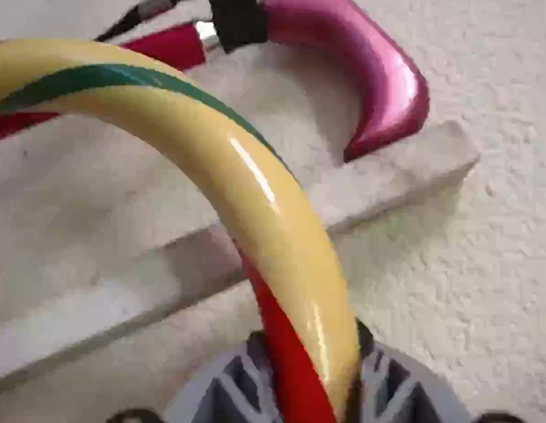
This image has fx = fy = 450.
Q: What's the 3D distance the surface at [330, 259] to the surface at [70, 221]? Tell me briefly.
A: Roughly 0.174 m in a straight line.
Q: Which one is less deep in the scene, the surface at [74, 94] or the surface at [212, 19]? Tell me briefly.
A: The surface at [74, 94], it seems.
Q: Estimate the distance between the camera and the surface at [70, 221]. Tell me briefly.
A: Somewhere near 0.230 m.
